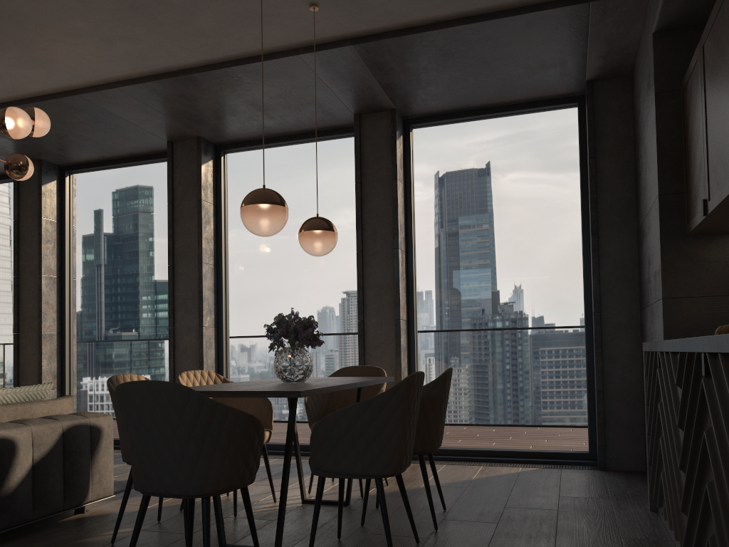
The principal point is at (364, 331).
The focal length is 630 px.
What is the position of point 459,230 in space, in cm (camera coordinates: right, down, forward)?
(83, -88, 546)

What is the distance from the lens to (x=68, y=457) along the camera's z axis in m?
3.52

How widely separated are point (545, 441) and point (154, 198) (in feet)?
14.7

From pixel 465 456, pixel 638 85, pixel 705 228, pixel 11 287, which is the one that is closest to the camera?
pixel 705 228

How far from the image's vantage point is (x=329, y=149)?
19.2 feet

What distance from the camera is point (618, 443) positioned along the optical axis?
4.77m

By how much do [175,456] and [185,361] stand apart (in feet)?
12.3

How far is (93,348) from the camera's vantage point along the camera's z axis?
6641 millimetres

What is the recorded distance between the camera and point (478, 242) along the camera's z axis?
17.8 ft

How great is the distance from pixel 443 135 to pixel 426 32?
1.48 meters

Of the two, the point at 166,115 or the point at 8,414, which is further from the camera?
the point at 166,115

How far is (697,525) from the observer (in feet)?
7.64

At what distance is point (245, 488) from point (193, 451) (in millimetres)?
405

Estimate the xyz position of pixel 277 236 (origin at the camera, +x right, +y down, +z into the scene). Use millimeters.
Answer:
(-834, -901, 6009)

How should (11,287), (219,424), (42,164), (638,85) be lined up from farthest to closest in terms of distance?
1. (11,287)
2. (42,164)
3. (638,85)
4. (219,424)

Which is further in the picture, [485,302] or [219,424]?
[485,302]

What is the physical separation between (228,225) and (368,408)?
4020 mm

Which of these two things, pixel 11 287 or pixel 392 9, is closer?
pixel 392 9

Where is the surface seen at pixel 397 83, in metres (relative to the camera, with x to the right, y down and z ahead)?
(0.26, -1.92, 4.88)

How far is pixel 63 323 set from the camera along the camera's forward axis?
6.72 m

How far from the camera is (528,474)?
467 centimetres

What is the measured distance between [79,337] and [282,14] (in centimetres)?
426

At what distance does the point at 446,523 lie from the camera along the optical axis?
3.37 m
